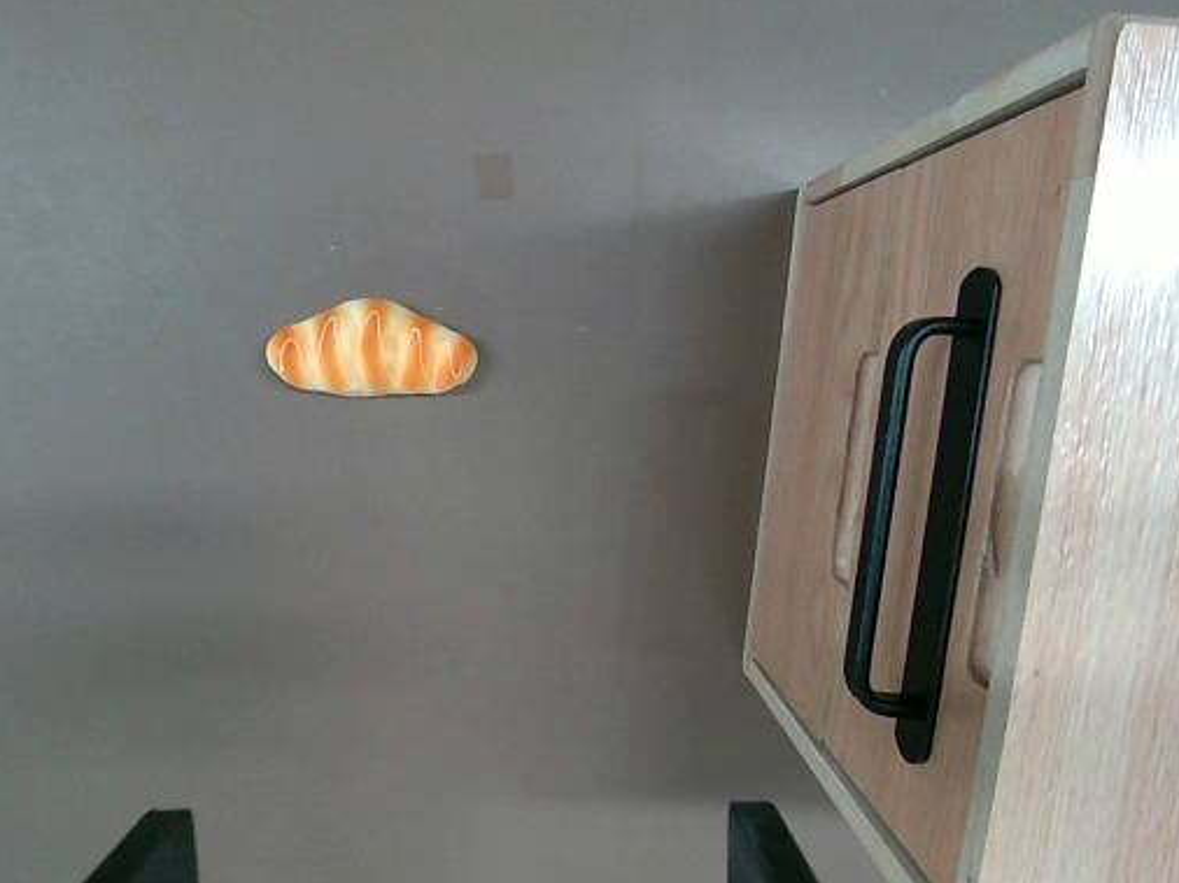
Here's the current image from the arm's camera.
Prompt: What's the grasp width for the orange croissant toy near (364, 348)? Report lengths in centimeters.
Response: 6.2cm

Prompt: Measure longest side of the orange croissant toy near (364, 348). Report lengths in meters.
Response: 0.133m

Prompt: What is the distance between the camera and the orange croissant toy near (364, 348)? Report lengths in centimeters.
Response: 58.0cm

